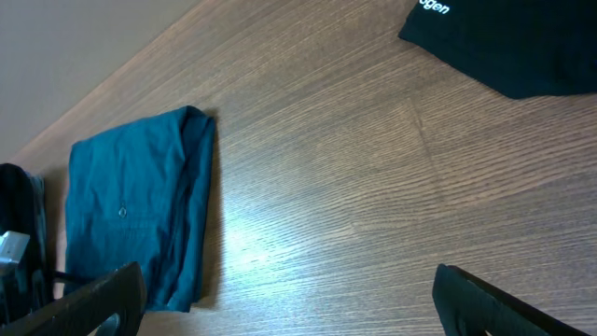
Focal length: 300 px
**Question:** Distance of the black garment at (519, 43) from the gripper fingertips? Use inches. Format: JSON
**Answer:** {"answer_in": 9.3}

